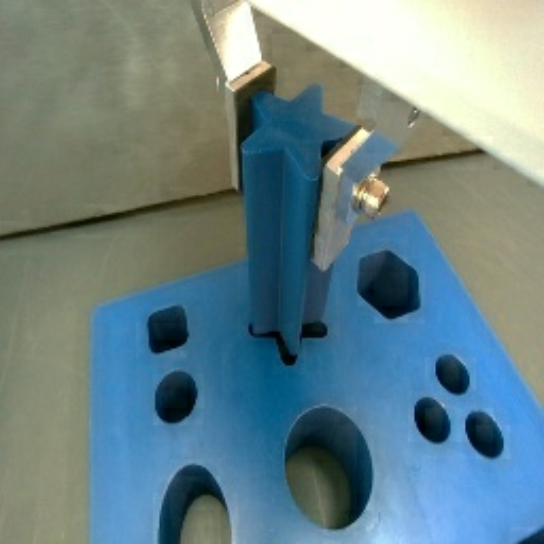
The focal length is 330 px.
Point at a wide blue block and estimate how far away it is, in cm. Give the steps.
Position in the image: (436, 434)
Edges: (92, 378), (519, 378)
Apparent size = 519 - 92 = 427 px
Actual size ≈ 23.9 cm
Depth = focal length * actual size / apparent size = 330 * 23.9 / 427 = 18.5 cm
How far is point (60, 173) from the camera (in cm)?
29.6
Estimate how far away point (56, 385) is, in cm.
23.3
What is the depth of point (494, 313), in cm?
26.6
